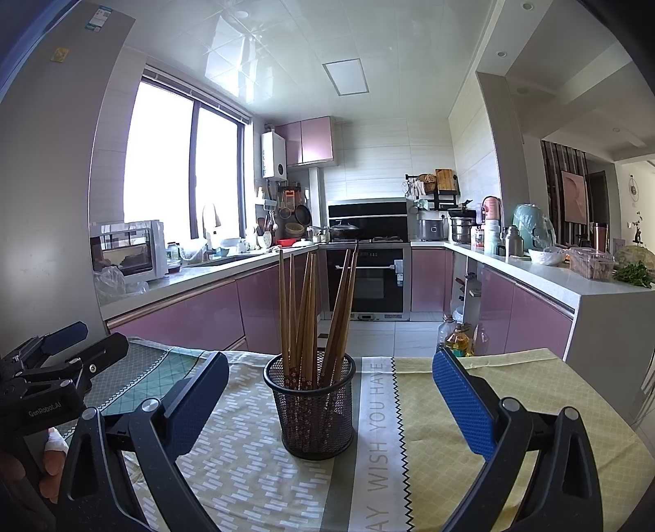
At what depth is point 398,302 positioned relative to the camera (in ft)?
7.92

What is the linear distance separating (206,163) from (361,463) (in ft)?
7.49

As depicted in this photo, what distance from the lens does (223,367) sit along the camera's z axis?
0.10 m

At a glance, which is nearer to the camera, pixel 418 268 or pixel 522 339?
pixel 522 339

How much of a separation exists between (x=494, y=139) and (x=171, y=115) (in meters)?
2.35

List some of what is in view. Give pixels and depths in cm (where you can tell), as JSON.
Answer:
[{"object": "oven", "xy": [368, 278], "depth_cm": 243.6}, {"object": "black mesh cup", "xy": [312, 409]}, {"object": "patterned tablecloth", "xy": [529, 383], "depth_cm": 26.0}]

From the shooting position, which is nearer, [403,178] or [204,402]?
[204,402]

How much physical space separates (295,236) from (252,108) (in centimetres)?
154.3

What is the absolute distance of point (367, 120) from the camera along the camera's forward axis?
258.0cm

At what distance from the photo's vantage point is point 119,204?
0.95 m

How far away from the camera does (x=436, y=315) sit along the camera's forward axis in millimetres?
2343

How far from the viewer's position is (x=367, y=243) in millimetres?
2360

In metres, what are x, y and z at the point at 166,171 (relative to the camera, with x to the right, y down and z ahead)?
(-1.139, -0.783, 1.369)

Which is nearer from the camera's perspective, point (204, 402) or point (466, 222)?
point (204, 402)

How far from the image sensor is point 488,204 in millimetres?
1415

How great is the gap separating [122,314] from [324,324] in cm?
202.5

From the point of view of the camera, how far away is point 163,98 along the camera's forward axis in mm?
1146

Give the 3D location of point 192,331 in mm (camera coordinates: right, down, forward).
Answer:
(-534, 189, 875)
